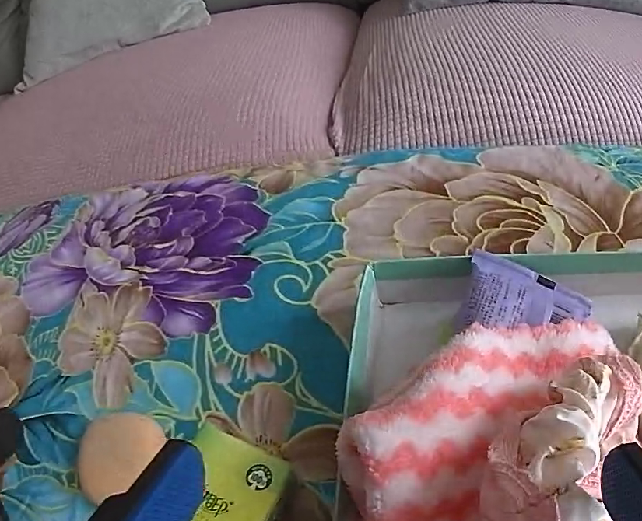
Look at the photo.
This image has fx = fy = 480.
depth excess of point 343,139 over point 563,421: 0.333 meters
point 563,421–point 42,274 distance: 0.359 meters
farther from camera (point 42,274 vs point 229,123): Point 229,123
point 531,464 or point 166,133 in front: Point 531,464
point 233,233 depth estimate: 0.312 meters
